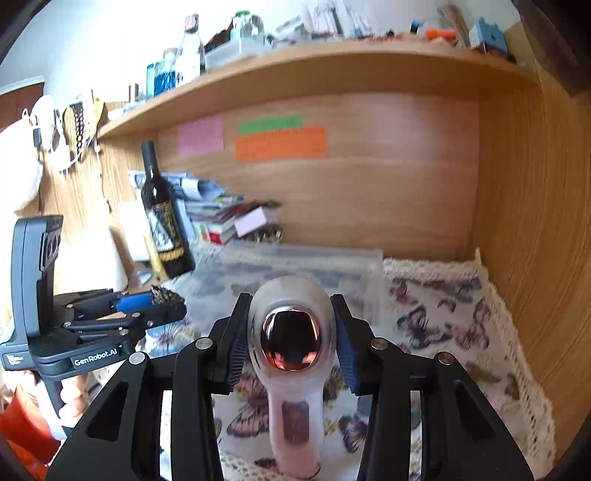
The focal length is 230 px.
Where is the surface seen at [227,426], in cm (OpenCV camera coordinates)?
(-6.1, 18.0, 16.7)

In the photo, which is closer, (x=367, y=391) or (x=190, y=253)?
(x=367, y=391)

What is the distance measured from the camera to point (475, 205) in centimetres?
33.7

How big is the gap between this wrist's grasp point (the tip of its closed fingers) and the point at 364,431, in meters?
0.157

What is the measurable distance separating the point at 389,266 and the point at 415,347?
17.8 centimetres

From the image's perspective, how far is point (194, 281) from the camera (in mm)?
404

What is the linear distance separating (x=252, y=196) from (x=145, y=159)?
25.5 cm

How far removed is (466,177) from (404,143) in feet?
0.471

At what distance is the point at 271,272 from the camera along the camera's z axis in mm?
428

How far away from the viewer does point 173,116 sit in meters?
0.377

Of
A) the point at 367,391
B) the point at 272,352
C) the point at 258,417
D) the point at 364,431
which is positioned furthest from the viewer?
the point at 258,417

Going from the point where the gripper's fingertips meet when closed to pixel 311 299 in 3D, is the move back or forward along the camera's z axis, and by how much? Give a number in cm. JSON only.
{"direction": "back", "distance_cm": 2.8}

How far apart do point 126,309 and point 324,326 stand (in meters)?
0.183

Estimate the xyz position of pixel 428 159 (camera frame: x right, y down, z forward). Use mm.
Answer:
(262, -162, 349)

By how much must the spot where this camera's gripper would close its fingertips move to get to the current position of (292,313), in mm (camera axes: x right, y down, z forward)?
(0, -7, -33)

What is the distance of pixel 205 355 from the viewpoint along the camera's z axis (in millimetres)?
71

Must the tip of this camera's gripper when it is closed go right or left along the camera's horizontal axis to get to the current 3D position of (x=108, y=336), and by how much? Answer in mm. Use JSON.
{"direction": "left", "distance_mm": 117}

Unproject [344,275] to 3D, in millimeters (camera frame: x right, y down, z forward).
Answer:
(98, 54, 395)

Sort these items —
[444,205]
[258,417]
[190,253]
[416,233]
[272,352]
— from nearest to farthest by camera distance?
1. [272,352]
2. [258,417]
3. [444,205]
4. [416,233]
5. [190,253]

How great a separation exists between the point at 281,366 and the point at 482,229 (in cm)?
42.6

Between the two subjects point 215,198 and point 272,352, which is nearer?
point 272,352

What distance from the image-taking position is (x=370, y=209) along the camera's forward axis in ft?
1.431

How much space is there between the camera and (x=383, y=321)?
0.284 metres

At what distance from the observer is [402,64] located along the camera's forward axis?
174 mm

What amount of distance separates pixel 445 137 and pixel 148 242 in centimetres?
65.8

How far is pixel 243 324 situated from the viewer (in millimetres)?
98

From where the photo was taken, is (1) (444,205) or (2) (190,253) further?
(2) (190,253)
